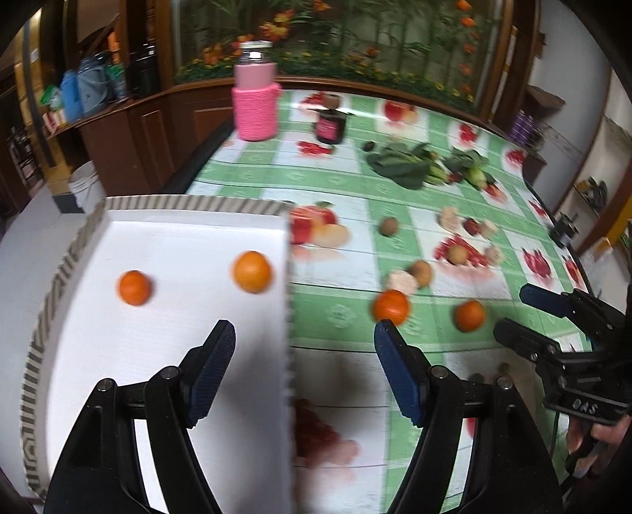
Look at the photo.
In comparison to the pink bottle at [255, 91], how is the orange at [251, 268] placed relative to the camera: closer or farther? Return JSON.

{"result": "closer"}

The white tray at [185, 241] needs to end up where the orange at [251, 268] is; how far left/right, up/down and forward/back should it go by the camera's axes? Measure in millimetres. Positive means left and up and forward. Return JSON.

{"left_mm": -79, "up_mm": -25, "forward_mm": -37}

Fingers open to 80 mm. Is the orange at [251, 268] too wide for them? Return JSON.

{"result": false}

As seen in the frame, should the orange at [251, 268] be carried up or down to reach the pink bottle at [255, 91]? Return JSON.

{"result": "up"}

